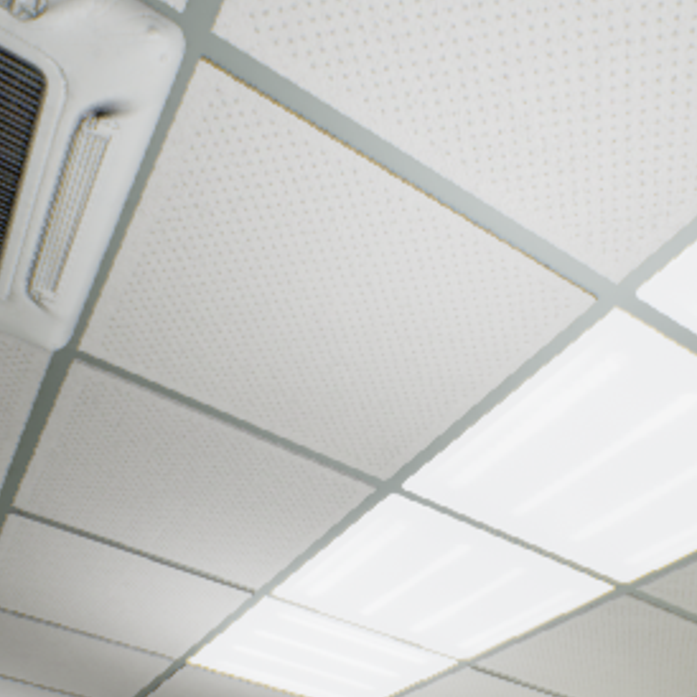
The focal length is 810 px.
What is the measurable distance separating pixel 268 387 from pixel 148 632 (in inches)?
77.7

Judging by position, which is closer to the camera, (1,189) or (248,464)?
(1,189)

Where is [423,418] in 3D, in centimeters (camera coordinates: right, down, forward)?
(21, 21, 223)

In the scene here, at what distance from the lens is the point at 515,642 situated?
10.6 feet

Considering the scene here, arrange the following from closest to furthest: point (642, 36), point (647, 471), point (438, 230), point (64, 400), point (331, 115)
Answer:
1. point (642, 36)
2. point (331, 115)
3. point (438, 230)
4. point (647, 471)
5. point (64, 400)

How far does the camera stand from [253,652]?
3671mm

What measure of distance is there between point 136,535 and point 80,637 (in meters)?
1.19

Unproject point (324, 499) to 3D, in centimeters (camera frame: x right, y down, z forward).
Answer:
(-7, 50, 261)

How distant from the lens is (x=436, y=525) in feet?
8.62

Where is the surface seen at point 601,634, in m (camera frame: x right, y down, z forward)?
(1.02, 1.16, 3.06)

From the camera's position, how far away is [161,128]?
5.66 ft

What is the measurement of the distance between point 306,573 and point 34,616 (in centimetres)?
151

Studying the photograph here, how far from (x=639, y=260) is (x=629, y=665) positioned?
223cm

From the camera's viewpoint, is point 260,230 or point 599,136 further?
point 260,230

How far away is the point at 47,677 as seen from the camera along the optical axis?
432 cm

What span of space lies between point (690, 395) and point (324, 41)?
120cm

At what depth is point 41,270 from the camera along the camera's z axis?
1966 millimetres

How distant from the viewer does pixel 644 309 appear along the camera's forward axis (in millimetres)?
1849

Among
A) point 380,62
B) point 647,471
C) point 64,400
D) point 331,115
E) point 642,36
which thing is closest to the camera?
point 642,36

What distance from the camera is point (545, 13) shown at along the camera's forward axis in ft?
4.68

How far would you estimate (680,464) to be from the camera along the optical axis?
2.21 metres

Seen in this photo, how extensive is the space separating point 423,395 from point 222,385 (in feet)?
1.80
